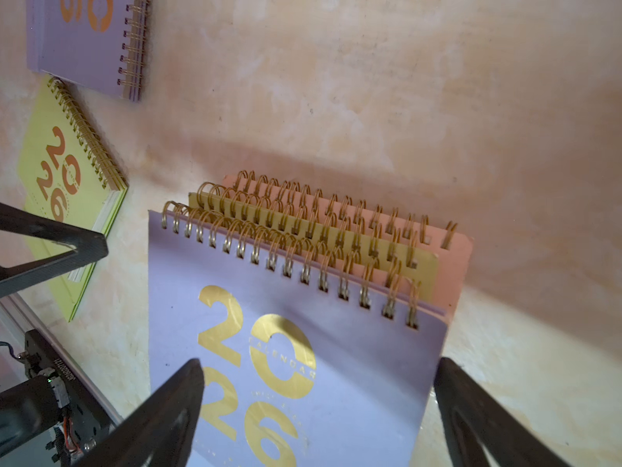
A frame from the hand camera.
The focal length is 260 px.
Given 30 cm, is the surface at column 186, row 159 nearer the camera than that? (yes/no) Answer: yes
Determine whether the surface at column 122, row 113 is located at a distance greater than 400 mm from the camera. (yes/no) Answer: no
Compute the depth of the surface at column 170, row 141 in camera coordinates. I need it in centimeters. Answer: 21.1 cm
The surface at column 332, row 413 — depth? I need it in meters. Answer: 0.111 m
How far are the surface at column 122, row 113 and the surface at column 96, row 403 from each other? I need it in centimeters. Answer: 30.3 cm
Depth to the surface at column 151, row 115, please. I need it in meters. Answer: 0.217 m
